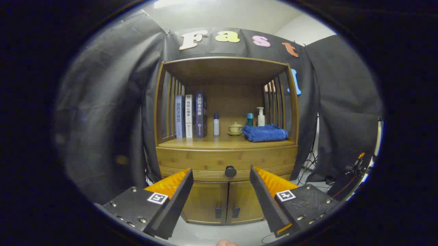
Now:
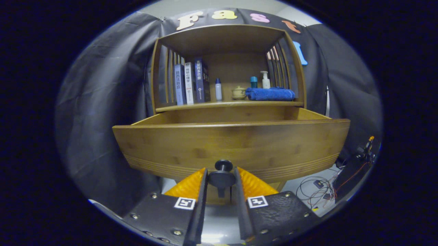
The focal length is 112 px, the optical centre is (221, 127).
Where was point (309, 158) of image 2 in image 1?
hidden
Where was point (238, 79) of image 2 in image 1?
[235, 114]
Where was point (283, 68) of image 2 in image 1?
[279, 105]
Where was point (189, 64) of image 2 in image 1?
[190, 96]
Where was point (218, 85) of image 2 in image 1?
[216, 121]
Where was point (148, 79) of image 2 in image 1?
[146, 102]
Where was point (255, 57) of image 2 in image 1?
[253, 90]
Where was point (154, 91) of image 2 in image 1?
[157, 124]
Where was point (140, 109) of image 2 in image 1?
[136, 133]
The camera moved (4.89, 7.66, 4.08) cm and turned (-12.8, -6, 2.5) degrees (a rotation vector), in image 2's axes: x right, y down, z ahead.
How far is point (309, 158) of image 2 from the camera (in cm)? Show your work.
In image 1: hidden, so can't triangulate
Depth by eye ≈ 14.9 cm
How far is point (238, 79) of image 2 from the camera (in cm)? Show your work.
In image 1: (235, 114)
Lens distortion: too large to triangulate
Depth by eye ≈ 62.5 cm
